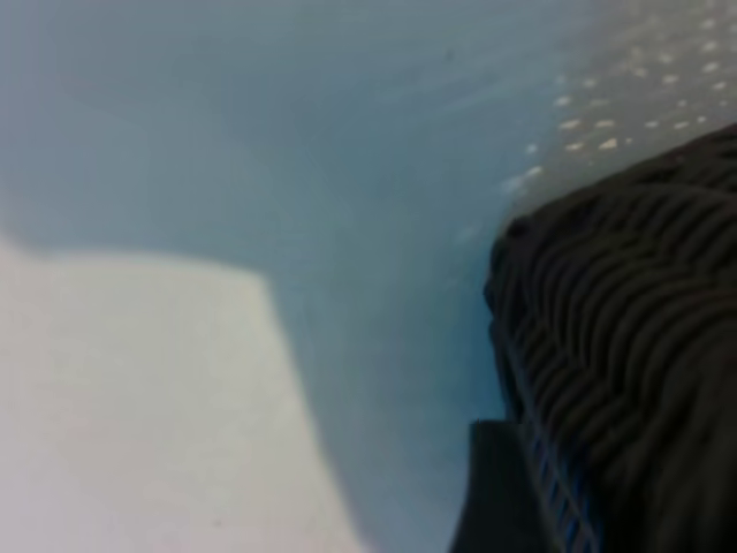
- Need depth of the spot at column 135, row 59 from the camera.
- 0.115m
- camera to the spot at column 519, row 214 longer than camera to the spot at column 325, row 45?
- yes
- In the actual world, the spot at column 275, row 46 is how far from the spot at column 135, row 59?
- 0.027m
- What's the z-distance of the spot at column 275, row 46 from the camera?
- 0.115m
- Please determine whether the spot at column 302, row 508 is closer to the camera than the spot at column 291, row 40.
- no
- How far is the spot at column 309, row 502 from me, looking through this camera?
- 0.165m
